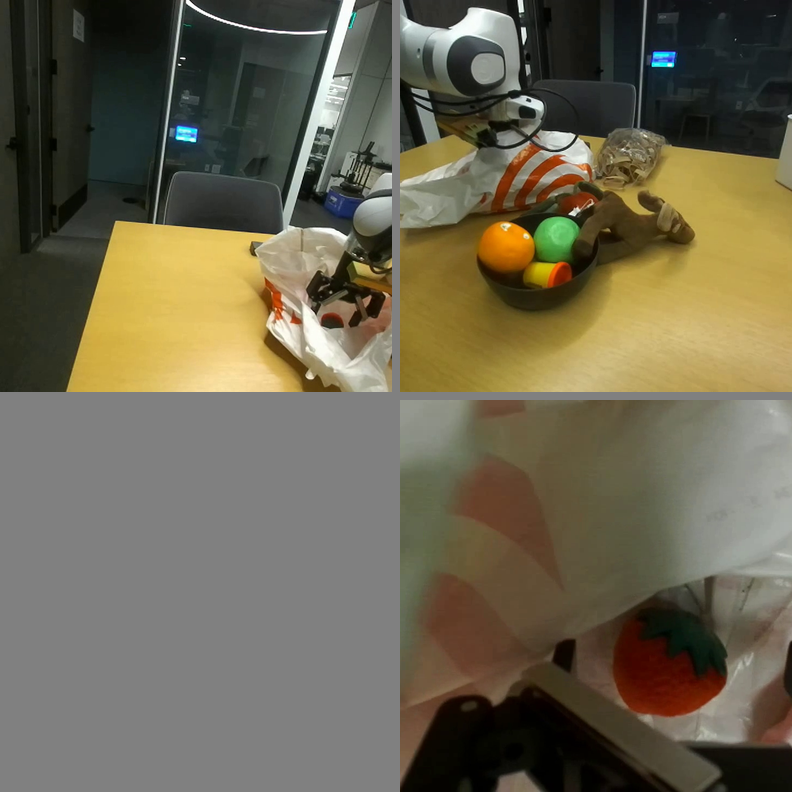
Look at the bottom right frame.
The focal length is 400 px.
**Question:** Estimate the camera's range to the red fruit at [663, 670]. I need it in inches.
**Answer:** about 5.7 inches

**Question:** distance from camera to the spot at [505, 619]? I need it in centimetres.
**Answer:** about 15.4 centimetres

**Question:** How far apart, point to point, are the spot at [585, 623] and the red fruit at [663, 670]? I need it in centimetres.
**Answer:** about 3.4 centimetres

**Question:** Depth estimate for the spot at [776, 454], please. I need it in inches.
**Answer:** about 5.2 inches

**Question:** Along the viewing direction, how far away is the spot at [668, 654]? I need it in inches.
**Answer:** about 5.8 inches

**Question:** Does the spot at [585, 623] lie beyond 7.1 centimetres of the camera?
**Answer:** yes

